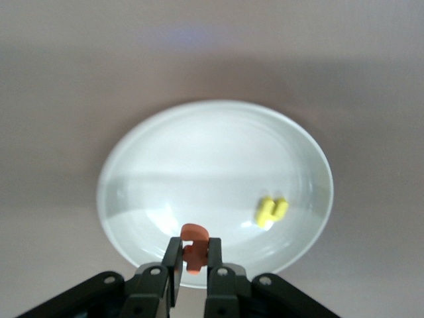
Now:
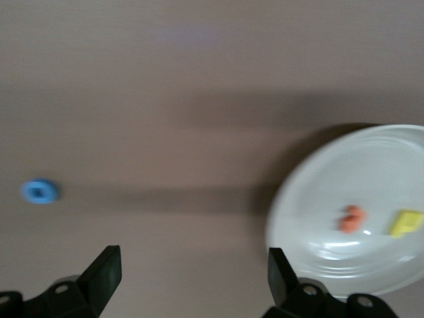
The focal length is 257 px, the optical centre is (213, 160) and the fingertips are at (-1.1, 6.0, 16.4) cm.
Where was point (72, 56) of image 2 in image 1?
out of view
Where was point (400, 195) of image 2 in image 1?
[261, 182]
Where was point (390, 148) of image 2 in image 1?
[239, 130]
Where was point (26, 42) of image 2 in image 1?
out of view
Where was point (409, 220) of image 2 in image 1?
[273, 209]
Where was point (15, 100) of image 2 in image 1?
out of view
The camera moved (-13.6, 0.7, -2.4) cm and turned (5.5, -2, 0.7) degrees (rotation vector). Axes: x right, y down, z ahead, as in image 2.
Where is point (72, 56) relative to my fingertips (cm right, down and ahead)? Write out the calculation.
Match in image 1: out of view, so can't triangulate
Depth by eye ≈ 20.2 cm
Right of the camera = (x − centre x) × depth / focal length = (72 − 213) × 20.2 / 257 = -11.1 cm
Down from the camera = (y − centre y) × depth / focal length = (56 − 160) × 20.2 / 257 = -8.2 cm
From the fingertips = (right, down, depth) − fingertips = (-11.1, -8.2, 20.2) − (-1.1, 6.0, 16.4) = (-10.0, -14.2, 3.8) cm
Between the fingers? no
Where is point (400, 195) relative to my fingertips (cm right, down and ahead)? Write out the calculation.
Match in image 1: (261, 182)
Lens distortion: small
With the camera's turn undone = (261, 182) rotated by (-5.5, 2, -0.7) degrees = (271, 207)
Parallax in x = 271 − 400 = -129 px
Pixels from centre = 271 − 213 = 58 px
Depth = (focal length × move right − pixels from centre × move ahead) / parallax = (257 × (-13.6) − 58 × (-2.4)) / (-129) = (-3495.2 − (-139.2)) / (-129) = -3356 / (-129) = 26.0 cm
Right of the camera ≈ 19.1 cm
Down from the camera ≈ 3.6 cm
From the fingertips = (right, down, depth) − fingertips = (19.1, 3.6, 26.0) − (-1.1, 6.0, 16.4) = (20.2, -2.4, 9.6) cm
Between the fingers? no
